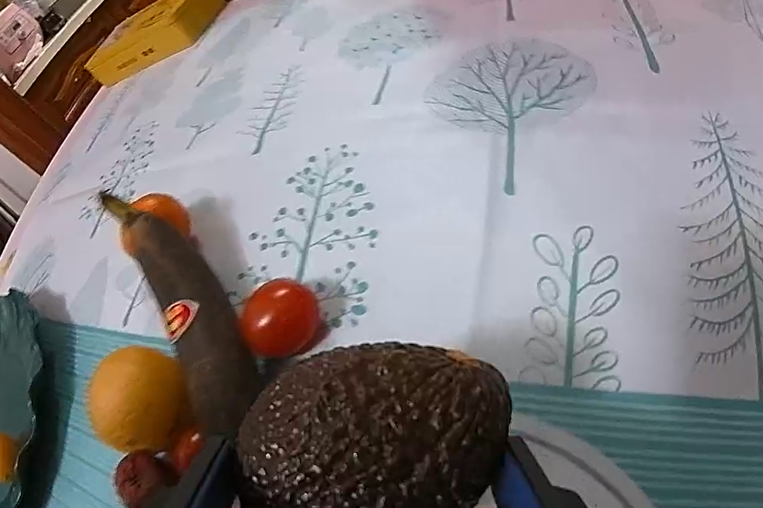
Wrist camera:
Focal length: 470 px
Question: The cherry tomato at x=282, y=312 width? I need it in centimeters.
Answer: Around 3.6 cm across.

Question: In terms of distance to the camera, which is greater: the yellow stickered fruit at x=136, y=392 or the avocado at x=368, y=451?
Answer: The more distant is the yellow stickered fruit.

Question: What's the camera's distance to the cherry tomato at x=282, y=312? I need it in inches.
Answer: Maybe 7.7 in.

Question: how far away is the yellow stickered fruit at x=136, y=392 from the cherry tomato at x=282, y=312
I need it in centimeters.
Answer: That's roughly 7.4 cm.

